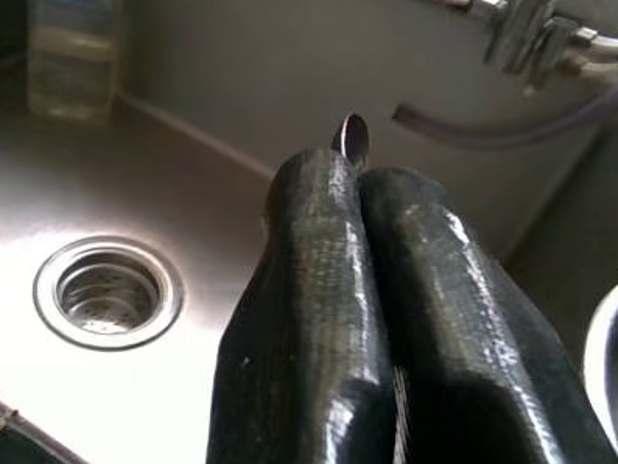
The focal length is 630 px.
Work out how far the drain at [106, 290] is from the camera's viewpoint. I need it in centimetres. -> 47.1 cm
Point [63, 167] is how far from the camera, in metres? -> 0.527 m
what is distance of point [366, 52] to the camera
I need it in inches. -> 19.4 in
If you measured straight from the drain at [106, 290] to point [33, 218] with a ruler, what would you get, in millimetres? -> 83 mm
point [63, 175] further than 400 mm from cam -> yes
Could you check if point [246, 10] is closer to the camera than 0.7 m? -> yes
